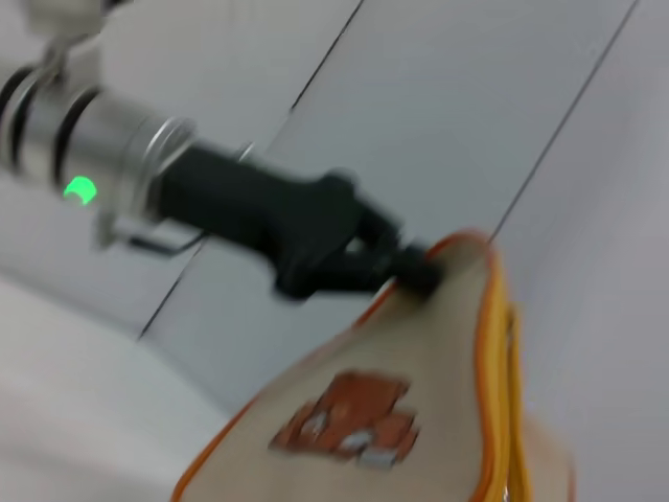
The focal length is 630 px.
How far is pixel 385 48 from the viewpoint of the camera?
0.911 m

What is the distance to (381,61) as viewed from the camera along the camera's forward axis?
906 mm

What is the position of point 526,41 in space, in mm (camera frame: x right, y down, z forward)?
(237, -271, 818)

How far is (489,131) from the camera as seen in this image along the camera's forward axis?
787mm

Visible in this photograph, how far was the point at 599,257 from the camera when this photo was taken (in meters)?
0.676

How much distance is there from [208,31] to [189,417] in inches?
18.69

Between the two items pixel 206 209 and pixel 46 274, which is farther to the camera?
pixel 46 274

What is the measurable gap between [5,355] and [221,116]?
45.5 centimetres

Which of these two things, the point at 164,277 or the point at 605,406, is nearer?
the point at 605,406

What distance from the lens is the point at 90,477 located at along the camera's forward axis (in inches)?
15.65

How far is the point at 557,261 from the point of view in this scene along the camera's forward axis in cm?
69.1

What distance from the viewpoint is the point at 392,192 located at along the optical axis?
0.813 metres

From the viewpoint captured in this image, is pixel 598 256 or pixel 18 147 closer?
pixel 18 147

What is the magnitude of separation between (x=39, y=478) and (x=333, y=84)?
70.0 centimetres

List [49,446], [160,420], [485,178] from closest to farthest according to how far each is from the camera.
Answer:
[49,446], [160,420], [485,178]

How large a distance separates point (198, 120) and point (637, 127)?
0.539 m

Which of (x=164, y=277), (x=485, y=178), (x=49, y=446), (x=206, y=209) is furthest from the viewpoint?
(x=164, y=277)

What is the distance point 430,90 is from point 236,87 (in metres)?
0.262

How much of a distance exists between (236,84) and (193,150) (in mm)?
615

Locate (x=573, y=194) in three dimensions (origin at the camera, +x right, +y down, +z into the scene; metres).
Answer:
(0.260, -0.066, 0.716)

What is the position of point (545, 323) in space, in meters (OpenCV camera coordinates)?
(0.214, 0.075, 0.671)

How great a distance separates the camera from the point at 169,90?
802 millimetres

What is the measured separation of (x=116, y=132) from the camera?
0.276m
